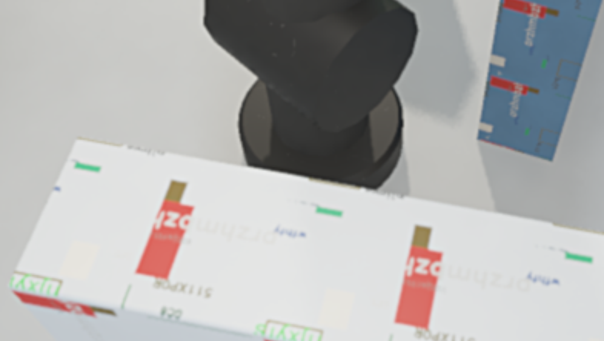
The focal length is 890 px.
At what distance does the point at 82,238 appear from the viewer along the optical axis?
28.9 centimetres

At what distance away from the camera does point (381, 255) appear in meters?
0.28

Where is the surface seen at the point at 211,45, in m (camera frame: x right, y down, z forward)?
(-0.070, -0.098, 0.714)

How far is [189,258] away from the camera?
0.925 ft

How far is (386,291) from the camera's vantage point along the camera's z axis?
10.66 inches

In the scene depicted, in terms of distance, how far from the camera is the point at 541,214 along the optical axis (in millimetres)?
615

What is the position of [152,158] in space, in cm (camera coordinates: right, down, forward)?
(-4.8, -0.4, 30.2)

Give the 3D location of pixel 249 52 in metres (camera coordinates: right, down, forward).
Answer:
(-0.030, -0.069, 0.532)

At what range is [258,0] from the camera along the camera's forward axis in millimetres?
516

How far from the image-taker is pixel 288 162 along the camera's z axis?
2.011 feet

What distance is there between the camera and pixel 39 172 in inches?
26.20

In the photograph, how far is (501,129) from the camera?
2.058ft
